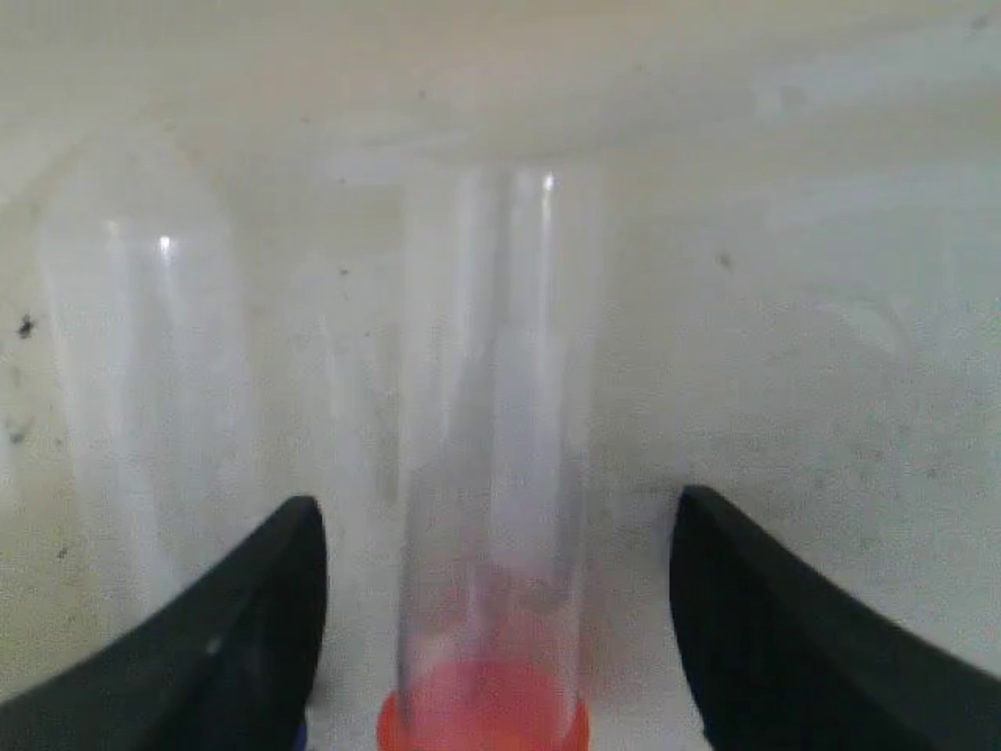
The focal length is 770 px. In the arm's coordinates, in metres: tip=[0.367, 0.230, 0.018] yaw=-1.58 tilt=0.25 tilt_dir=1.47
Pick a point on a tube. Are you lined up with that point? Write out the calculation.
Tube: at (493, 393)
Going straight down, the gripper lands at: (505, 521)
Error right in the image ~ -0.003 m
Error up in the image ~ 0.022 m
Image right, in the arm's axes = (cos(yaw), sin(yaw)) = (cos(-1.58), sin(-1.58)) = (-0.009, -1.000)
Image up, in the arm's axes = (-sin(yaw), cos(yaw)) = (1.000, -0.009)
Move = error right * image right + error up * image up = -0.003 * (-0.009, -1.000) + 0.022 * (1.000, -0.009) = (0.022, 0.003) m
New position = tip + move = (0.367, 0.230) + (0.022, 0.003) = (0.389, 0.233) m
Distance to move = sqrt(0.022**2 + 0.003**2) = 0.022 m
Lined up (within 0.02 m)? 0.022 >= 0.02, so no
